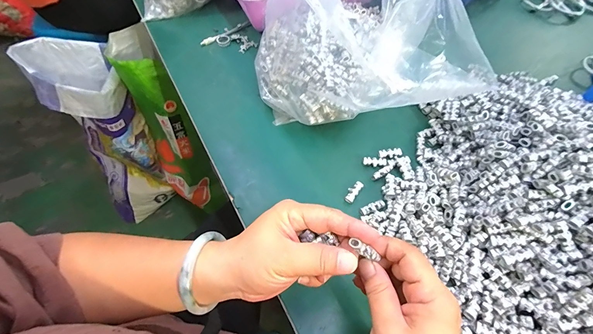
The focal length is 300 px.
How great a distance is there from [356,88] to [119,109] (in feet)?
1.949

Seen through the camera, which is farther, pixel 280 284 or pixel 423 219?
pixel 423 219

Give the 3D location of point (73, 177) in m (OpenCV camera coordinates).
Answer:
(-0.876, 0.042, 1.194)

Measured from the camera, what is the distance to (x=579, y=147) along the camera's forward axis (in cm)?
31.5

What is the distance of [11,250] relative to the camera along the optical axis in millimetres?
234

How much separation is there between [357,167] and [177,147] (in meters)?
0.551

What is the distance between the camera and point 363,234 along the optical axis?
0.743 ft

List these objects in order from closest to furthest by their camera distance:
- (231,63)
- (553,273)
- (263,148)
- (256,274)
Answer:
(256,274) → (553,273) → (263,148) → (231,63)

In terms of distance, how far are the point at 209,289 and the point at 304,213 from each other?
0.327 ft

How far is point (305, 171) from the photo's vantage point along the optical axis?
40.1cm

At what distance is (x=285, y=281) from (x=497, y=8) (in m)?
0.674

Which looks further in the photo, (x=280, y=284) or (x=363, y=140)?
(x=363, y=140)

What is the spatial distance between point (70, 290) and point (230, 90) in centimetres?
32.9

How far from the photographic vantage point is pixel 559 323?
11.09 inches

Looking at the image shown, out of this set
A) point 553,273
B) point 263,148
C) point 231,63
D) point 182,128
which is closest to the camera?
point 553,273

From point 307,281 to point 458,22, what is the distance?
320 mm

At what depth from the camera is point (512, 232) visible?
31.9cm

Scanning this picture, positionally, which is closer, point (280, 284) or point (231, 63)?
point (280, 284)

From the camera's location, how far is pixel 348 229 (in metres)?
0.230

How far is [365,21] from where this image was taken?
47.5 centimetres

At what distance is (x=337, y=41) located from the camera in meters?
0.424

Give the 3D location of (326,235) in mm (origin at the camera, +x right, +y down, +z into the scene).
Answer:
(24, 56, 251)

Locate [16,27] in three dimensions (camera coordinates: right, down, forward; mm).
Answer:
(-1411, -701, 1529)
